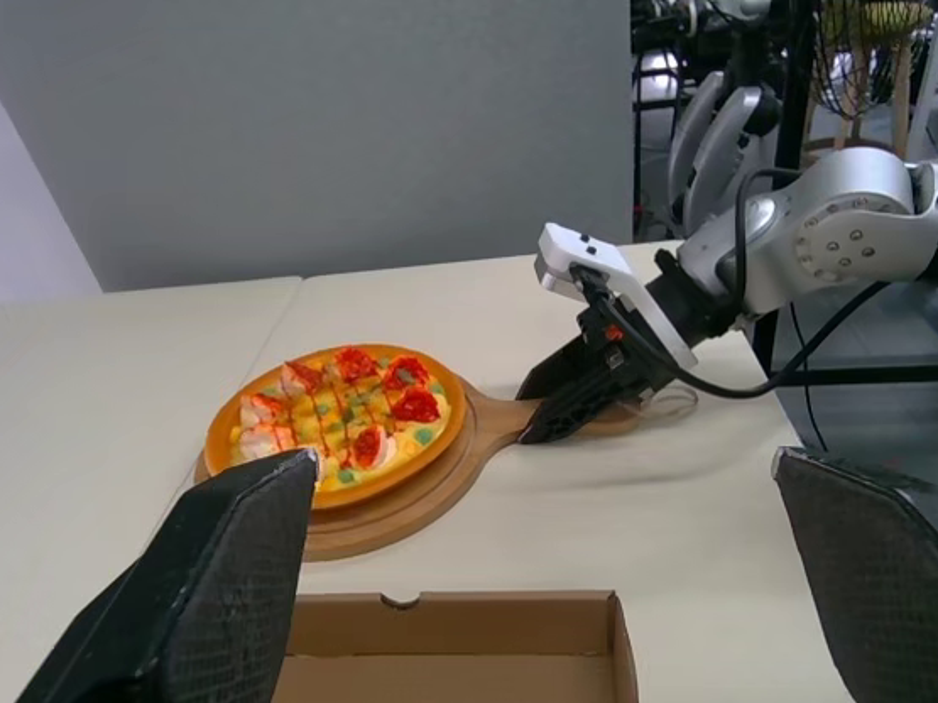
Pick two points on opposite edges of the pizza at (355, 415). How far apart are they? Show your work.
Real span: about 14.3 cm
Edge pixels: (231, 446), (445, 393)
Span in the image = sqrt((445 - 231)^2 + (446 - 393)^2) = 220 px
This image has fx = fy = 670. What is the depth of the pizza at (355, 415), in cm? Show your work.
Depth = focal length * real span / span in the image = 670 * 14.3 / 220 = 43.5 cm
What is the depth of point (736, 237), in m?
0.362
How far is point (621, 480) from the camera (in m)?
0.395
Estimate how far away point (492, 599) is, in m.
0.285
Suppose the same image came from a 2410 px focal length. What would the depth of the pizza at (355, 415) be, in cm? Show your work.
Depth = focal length * real span / span in the image = 2410 * 14.3 / 220 = 156.7 cm
